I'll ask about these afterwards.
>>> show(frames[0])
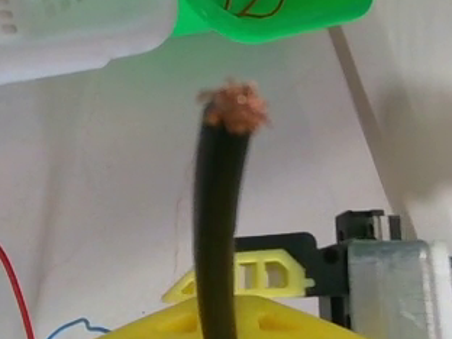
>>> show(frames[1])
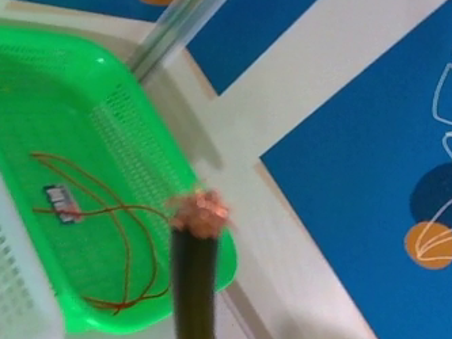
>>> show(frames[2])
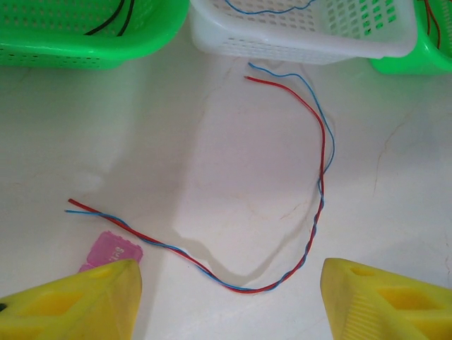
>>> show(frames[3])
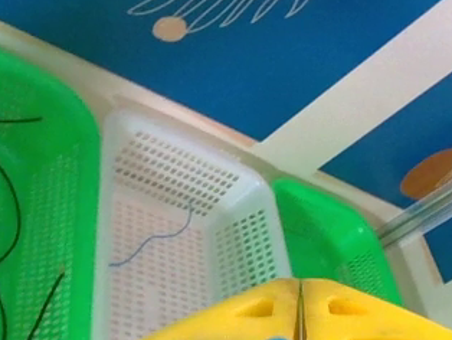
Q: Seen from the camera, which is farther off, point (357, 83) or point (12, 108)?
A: point (357, 83)
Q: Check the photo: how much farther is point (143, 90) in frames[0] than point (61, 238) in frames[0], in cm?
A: about 6.8cm
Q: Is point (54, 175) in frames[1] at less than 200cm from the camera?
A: yep
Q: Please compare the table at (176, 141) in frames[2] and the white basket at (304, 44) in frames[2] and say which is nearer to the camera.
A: the white basket
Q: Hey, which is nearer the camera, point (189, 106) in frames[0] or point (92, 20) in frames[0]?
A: point (92, 20) in frames[0]
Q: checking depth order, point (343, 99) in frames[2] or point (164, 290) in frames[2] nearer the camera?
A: point (164, 290) in frames[2]
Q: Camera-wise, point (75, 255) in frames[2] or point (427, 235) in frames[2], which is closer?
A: point (75, 255) in frames[2]
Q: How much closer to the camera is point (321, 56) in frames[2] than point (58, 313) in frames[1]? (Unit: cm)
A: 11.8cm
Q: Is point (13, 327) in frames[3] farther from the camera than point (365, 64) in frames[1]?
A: nope
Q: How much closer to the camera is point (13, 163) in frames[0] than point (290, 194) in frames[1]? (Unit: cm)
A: 41.5cm
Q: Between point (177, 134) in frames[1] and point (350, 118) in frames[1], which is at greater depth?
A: point (177, 134) in frames[1]
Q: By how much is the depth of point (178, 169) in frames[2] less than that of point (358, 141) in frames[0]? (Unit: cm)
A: 34.9cm
